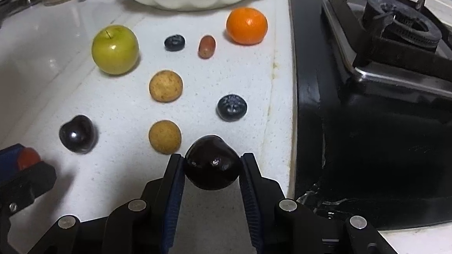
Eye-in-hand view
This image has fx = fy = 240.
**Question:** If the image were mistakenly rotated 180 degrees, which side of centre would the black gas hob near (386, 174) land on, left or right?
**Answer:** Left.

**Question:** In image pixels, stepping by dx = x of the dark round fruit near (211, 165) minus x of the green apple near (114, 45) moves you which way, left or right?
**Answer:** Right.

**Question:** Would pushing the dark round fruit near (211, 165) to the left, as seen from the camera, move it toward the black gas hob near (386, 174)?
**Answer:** No.

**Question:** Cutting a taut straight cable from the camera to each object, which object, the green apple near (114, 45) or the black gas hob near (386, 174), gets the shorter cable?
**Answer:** The black gas hob.

